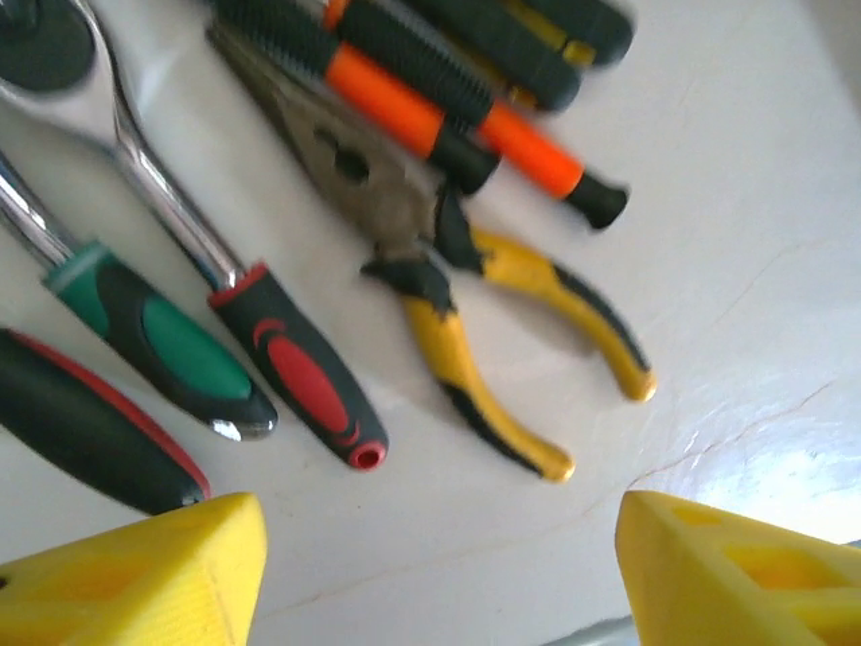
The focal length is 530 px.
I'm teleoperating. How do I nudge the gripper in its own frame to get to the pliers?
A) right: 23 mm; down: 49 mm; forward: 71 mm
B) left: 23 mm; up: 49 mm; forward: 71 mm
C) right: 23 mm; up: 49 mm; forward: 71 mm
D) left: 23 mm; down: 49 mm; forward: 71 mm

B)

